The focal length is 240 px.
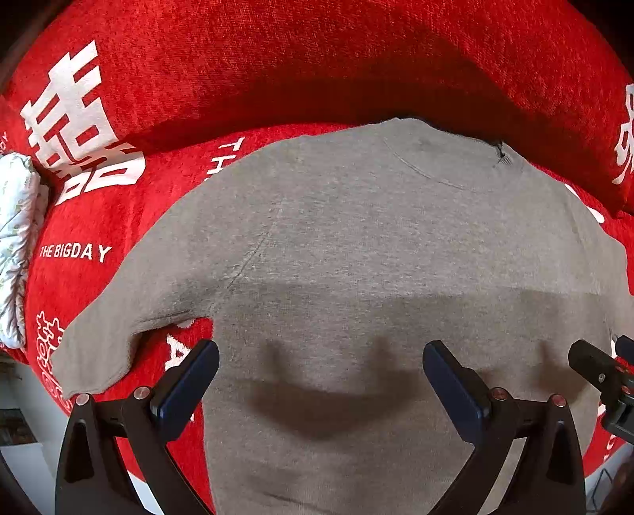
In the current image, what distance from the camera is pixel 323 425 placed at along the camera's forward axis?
141 mm

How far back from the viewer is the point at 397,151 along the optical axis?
0.203 metres

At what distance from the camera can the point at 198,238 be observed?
0.615ft

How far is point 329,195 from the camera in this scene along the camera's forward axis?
0.633ft

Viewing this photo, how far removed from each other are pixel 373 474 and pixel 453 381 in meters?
0.114

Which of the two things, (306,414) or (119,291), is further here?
(119,291)

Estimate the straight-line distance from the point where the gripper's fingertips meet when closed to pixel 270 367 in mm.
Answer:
52

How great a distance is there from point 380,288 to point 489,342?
0.096 metres

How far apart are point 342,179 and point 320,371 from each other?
0.497ft

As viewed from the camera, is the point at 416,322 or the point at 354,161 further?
the point at 354,161

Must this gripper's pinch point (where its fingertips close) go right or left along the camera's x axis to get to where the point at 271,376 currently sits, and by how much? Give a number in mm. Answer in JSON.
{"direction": "left", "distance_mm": 32}

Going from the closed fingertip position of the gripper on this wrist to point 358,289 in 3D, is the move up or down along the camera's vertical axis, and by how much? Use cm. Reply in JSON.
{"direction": "up", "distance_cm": 2.1}

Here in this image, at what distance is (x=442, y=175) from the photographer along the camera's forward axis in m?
0.195

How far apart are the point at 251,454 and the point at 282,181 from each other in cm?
22.2

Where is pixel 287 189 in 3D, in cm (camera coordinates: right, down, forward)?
(-2.7, -6.8, 19.8)

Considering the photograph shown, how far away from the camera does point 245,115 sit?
226 mm

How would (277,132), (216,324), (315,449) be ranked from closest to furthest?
1. (315,449)
2. (216,324)
3. (277,132)

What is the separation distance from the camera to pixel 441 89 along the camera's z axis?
156 mm

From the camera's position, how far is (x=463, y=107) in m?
0.169

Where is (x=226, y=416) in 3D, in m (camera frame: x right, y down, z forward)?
(-0.068, 0.107, 0.146)

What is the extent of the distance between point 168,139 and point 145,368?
287 mm

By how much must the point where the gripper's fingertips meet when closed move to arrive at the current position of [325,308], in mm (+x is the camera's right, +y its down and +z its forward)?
(5, -9, 35)

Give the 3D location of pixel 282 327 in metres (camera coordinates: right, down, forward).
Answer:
(-0.025, 0.039, 0.163)

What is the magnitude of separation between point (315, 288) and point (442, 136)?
20.9 centimetres

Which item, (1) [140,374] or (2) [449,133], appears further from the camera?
(2) [449,133]

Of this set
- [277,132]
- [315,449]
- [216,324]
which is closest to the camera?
[315,449]

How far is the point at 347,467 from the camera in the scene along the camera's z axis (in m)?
0.129
